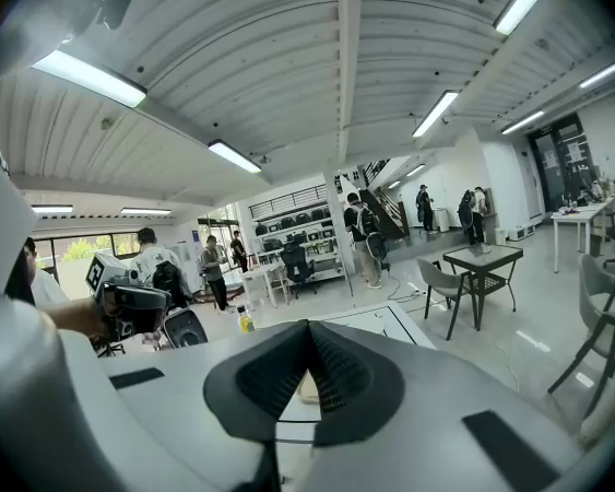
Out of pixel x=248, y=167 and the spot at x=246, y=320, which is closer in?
The spot at x=246, y=320
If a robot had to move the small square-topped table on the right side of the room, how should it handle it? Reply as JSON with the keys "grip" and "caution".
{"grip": "hold the tabletop by two opposite edges", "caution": "lift it level and keep clear of the chairs beside it"}
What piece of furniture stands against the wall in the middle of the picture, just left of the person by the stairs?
A white shelving unit
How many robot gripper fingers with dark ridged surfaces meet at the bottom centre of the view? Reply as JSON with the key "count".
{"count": 2}
